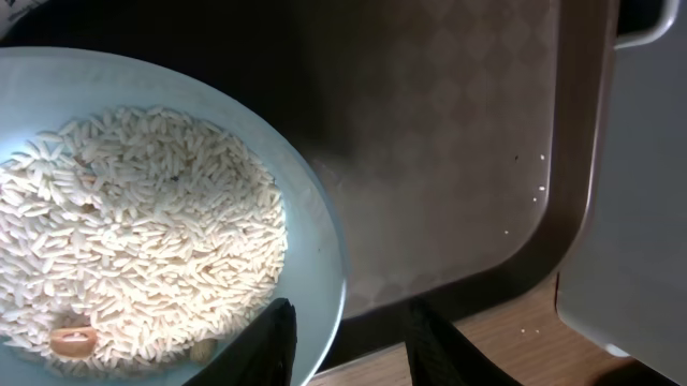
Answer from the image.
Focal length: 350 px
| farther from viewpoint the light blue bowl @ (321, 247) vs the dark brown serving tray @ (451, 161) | The dark brown serving tray |
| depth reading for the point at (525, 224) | 17.8 cm |
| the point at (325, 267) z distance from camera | 11.5 cm |
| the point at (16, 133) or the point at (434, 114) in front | The point at (16, 133) |
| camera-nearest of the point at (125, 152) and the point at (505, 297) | The point at (125, 152) |
